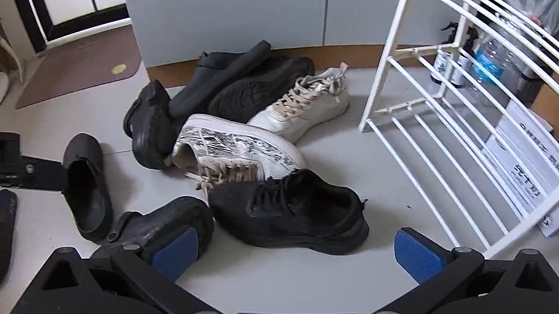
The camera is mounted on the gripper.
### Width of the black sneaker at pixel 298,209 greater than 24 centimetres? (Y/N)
N

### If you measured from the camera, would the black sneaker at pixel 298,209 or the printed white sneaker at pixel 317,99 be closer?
the black sneaker

